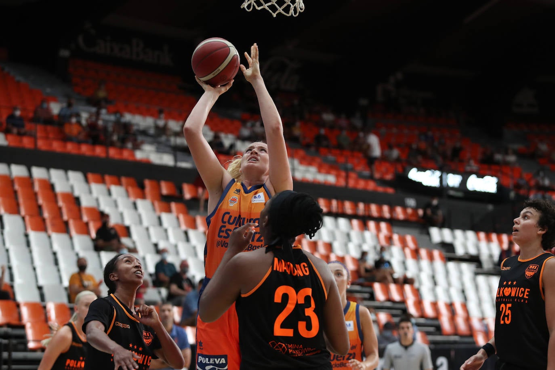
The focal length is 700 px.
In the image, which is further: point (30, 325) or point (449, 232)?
point (449, 232)

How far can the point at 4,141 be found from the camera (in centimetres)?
1443

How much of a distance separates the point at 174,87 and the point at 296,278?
2033cm

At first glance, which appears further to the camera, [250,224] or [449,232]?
[449,232]

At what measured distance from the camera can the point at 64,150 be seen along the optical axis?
1520cm

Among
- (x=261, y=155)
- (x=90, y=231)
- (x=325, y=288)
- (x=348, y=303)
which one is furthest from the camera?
(x=90, y=231)

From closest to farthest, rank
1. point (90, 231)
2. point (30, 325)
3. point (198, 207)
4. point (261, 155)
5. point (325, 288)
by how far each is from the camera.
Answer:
1. point (325, 288)
2. point (261, 155)
3. point (30, 325)
4. point (90, 231)
5. point (198, 207)

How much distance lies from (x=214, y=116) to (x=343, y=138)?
163 inches

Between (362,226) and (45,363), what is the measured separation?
12.5 meters

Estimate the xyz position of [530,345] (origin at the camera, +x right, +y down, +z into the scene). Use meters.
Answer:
(1.43, 0.91, 3.97)

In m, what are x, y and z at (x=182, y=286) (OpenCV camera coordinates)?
(-1.54, 1.65, 11.37)

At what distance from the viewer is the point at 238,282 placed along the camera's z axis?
2889 millimetres

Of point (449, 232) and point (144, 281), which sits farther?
point (449, 232)

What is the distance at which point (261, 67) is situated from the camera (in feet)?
75.3

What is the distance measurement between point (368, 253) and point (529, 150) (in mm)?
14402

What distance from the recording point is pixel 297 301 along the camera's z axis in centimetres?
292

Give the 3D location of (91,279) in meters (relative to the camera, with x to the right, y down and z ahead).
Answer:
(-2.75, 1.40, 10.34)

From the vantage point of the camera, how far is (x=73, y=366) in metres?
5.12

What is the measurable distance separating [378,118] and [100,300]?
23.0 m

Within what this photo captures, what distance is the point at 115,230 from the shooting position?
1202 cm

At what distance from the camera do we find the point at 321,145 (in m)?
21.3

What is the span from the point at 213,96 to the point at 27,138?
1187 cm

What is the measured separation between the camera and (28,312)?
9.91 meters
